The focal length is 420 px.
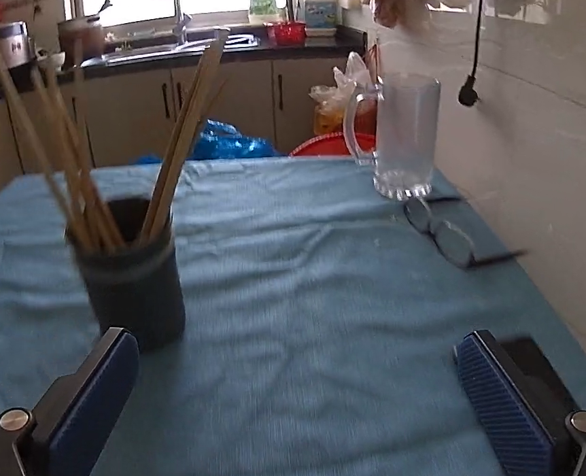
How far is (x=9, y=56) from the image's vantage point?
1267 mm

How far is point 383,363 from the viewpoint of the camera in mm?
300

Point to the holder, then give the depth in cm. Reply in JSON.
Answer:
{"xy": [133, 283], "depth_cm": 27.2}

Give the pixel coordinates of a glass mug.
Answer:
(405, 137)

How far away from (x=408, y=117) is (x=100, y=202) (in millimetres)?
363

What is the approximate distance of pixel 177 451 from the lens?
23.7 centimetres

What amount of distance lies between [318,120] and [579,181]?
96.1 cm

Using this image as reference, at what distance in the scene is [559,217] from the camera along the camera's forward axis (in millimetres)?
481

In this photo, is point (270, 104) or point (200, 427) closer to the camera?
point (200, 427)

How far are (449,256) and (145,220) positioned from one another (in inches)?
11.64

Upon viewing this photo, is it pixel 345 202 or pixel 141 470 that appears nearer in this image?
pixel 141 470

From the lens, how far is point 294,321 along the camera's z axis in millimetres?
344

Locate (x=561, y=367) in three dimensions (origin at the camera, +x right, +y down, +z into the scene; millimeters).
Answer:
(214, 107, 273)

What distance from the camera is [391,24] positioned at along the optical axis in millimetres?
983

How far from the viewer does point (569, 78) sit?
0.42 meters

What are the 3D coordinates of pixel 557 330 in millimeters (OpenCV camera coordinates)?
(232, 85, 309)

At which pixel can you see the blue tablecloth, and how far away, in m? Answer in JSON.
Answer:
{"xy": [306, 358], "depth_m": 0.308}

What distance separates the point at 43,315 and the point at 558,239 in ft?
2.02

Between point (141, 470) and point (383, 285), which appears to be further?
point (383, 285)

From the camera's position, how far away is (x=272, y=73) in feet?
4.64
